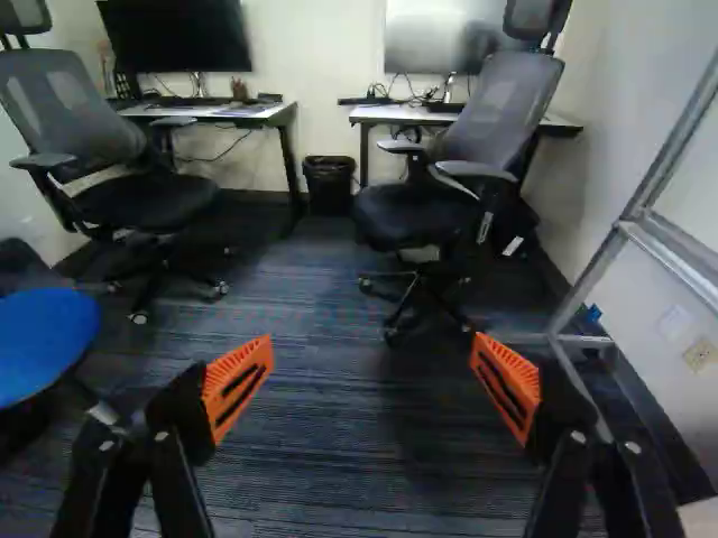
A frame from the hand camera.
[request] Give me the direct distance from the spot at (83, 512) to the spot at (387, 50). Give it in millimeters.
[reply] Roughly 2058 mm.
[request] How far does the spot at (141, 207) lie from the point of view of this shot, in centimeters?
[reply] Roughly 106 cm.
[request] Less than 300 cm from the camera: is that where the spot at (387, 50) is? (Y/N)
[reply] Y.
